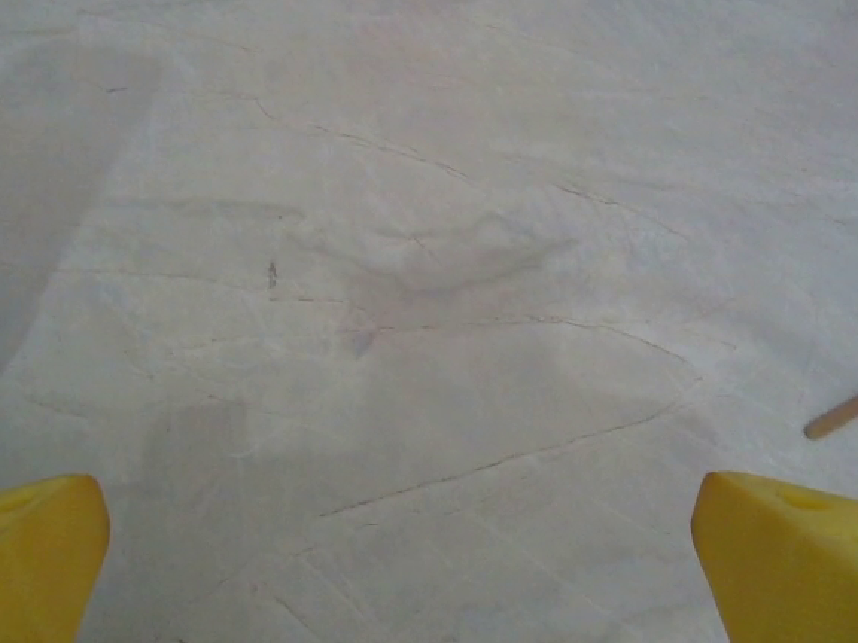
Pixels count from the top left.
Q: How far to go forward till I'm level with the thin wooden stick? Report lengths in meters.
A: Around 0.064 metres.
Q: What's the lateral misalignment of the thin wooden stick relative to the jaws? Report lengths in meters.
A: Right: 0.125 metres.
